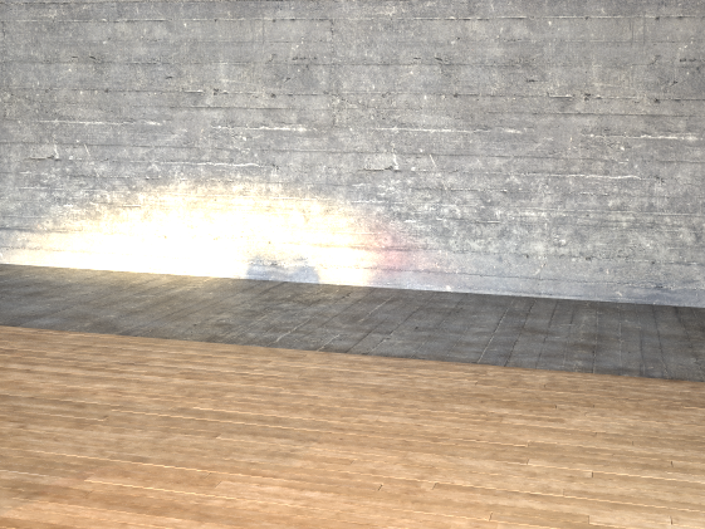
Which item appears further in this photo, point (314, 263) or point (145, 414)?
point (314, 263)

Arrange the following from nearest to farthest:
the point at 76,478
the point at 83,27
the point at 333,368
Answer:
the point at 76,478 → the point at 333,368 → the point at 83,27

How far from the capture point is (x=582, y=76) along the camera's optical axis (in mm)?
8444

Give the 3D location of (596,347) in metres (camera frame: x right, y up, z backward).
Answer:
(1.44, -0.48, -6.81)

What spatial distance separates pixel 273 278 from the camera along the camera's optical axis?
9.19m

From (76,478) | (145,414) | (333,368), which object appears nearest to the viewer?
(76,478)

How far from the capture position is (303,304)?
8026 millimetres

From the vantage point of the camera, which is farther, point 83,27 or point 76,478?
point 83,27

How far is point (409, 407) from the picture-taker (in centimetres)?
493

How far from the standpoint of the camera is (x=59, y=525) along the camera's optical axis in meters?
3.40

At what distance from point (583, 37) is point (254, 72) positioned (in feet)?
8.68

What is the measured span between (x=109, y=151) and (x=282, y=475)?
598 centimetres

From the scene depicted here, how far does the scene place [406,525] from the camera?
3.52 metres

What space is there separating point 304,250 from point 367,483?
17.3ft

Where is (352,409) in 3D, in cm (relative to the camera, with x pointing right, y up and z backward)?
(0, -61, -487)

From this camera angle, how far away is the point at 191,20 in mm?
9084

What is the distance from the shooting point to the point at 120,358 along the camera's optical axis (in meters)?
5.69

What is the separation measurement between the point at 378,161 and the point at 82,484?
545 cm

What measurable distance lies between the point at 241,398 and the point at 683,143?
4.71m

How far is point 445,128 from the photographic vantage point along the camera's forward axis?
8.72 m

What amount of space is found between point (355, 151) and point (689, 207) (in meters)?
2.57

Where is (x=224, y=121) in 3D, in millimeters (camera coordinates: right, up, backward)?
(-1066, 1186, -9128)

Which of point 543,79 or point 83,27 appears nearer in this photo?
point 543,79
